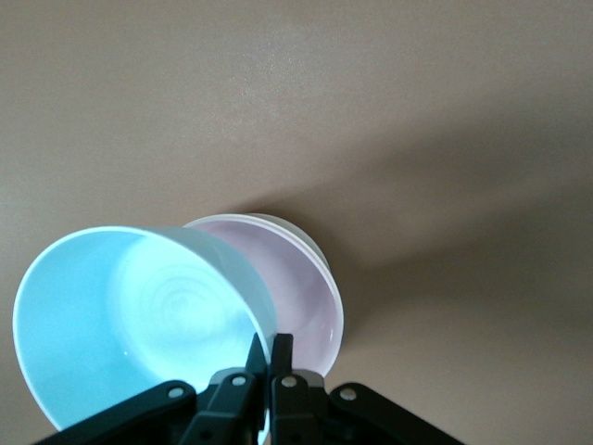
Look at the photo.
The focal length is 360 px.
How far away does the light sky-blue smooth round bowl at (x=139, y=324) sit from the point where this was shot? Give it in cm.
18 cm.
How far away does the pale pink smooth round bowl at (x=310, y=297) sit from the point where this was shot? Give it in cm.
23 cm.
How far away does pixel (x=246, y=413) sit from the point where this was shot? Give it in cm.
10 cm.
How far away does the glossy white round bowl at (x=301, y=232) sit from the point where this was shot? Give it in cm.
23 cm.
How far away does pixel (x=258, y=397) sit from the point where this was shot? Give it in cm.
12 cm.
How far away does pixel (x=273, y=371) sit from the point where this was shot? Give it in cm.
13 cm.
